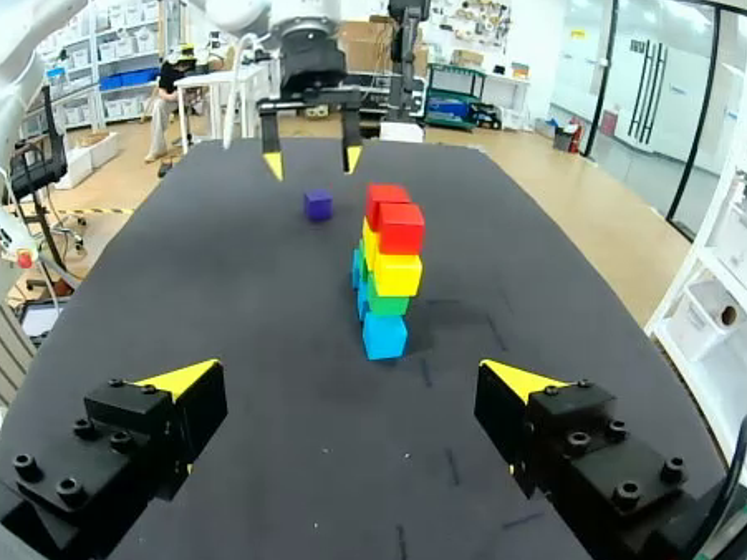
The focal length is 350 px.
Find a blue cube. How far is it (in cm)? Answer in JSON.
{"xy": [383, 330], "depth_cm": 27.8}
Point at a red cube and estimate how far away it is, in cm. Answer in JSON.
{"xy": [403, 226], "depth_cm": 25.1}
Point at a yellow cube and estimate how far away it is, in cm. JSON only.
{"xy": [398, 272], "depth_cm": 26.0}
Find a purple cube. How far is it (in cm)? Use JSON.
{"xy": [317, 201], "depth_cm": 46.2}
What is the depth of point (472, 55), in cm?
401.1
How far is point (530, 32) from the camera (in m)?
3.800
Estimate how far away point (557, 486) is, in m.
0.050
